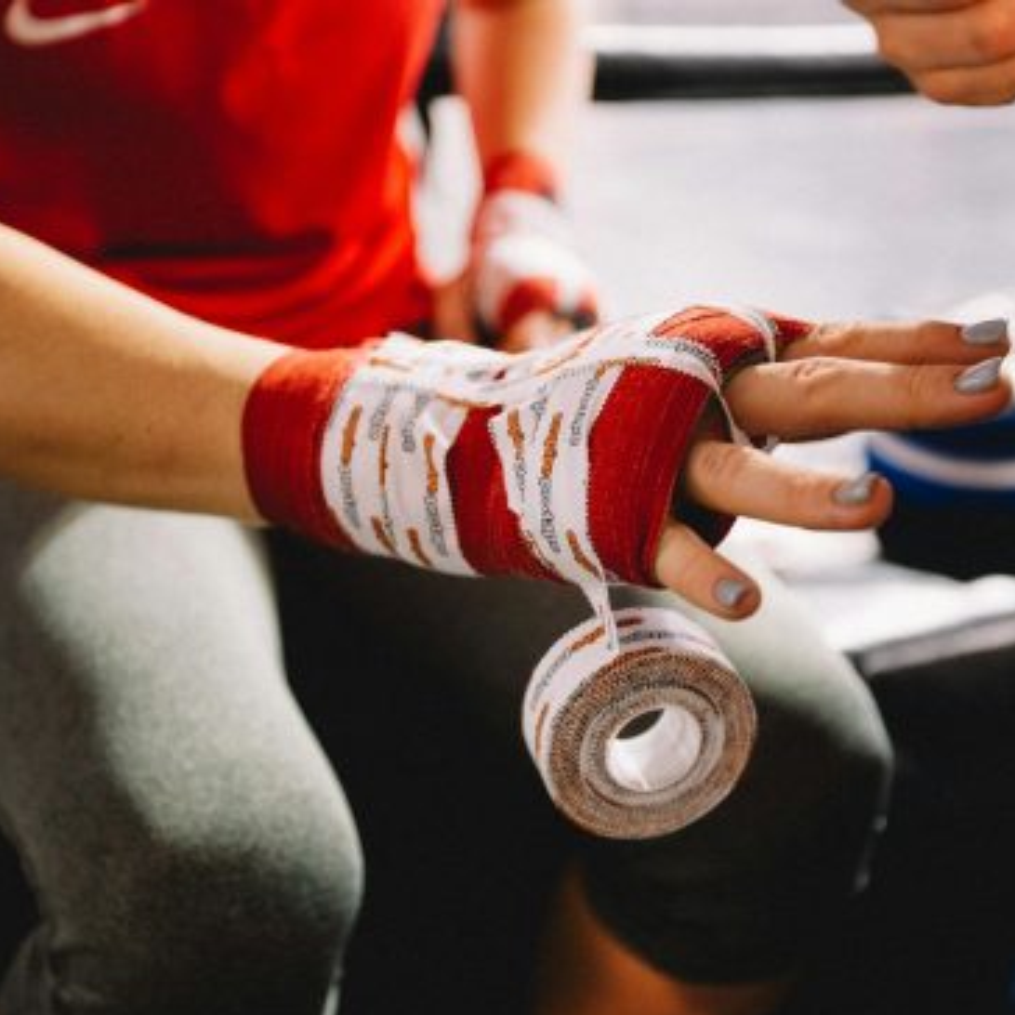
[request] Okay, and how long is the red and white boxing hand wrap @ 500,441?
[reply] about 17.3 centimeters
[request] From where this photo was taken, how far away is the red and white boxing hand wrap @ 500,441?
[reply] about 54.1 centimeters
